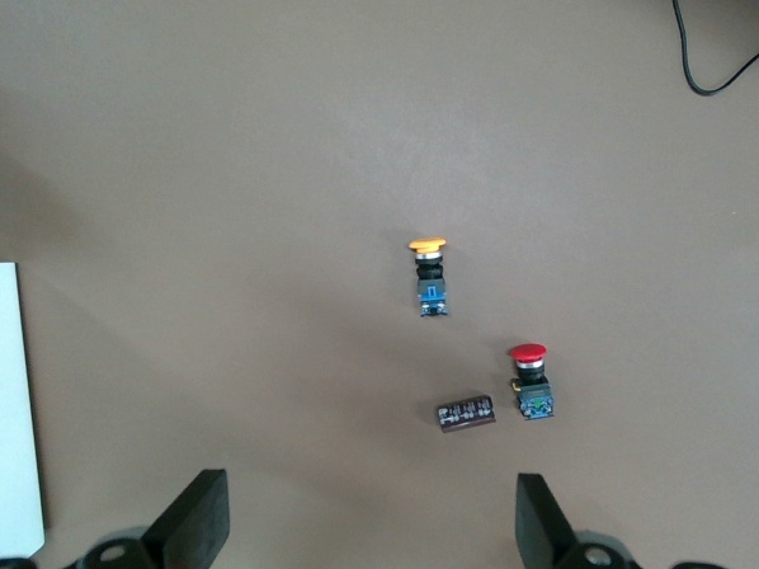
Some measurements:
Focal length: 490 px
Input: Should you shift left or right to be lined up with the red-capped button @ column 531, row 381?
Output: Going by the photo, right.
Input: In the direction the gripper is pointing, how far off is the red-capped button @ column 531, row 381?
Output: Still 0.366 metres.
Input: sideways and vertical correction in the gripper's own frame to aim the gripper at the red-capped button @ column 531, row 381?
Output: It's 0.147 metres to the right and 0.065 metres down.
